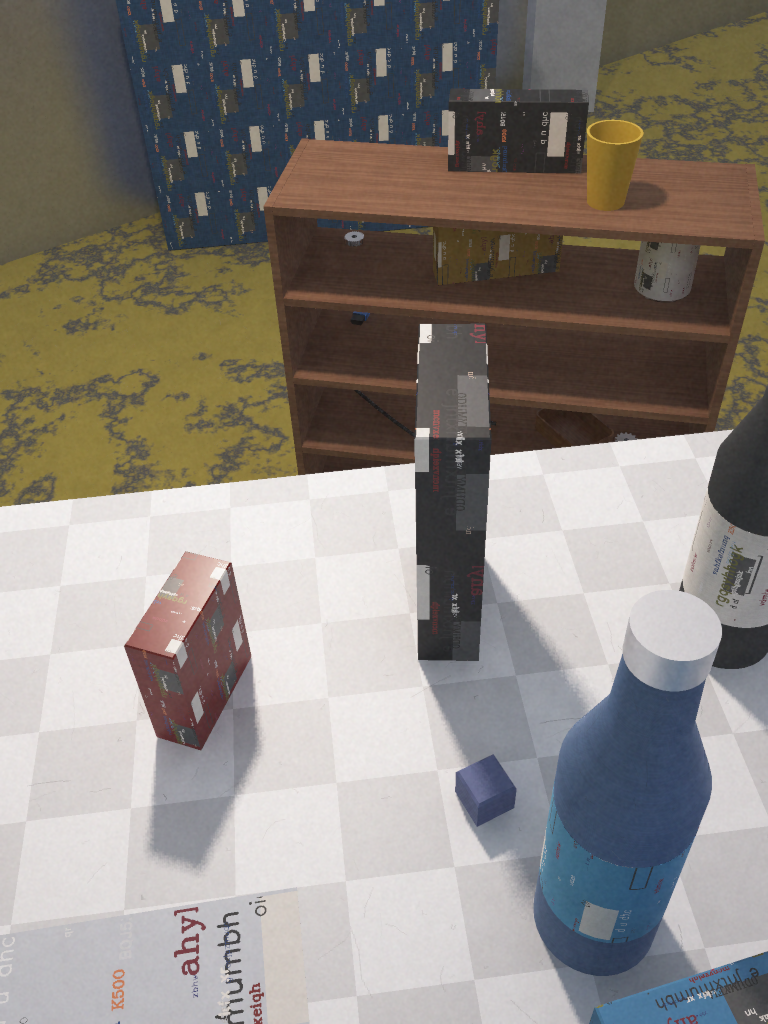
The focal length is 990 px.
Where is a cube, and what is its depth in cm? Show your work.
Position in the image: (485, 790)
Edge pixels: (473, 764), (498, 815)
Apparent size = sqrt((498 - 473)^2 + (815 - 764)^2) = 57 px
Physical size ≈ 3.0 cm
Depth = focal length * physical size / apparent size = 990 * 3.0 / 57 = 52.1 cm
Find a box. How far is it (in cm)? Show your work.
Position in the image: (190, 649)
Edge pixels: (151, 719), (232, 567)
Apparent size = sqrt((232 - 151)^2 + (719 - 567)^2) = 172 px
Physical size ≈ 9.7 cm
Depth = focal length * physical size / apparent size = 990 * 9.7 / 172 = 55.8 cm
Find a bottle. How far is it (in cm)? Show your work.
Position in the image: (629, 792)
Edge pixels: (557, 768), (710, 796)
Apparent size = sqrt((710 - 557)^2 + (796 - 768)^2) = 156 px
Physical size ≈ 5.8 cm
Depth = focal length * physical size / apparent size = 990 * 5.8 / 156 = 36.8 cm
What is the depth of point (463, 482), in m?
0.498
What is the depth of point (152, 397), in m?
2.080
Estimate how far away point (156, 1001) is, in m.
0.472
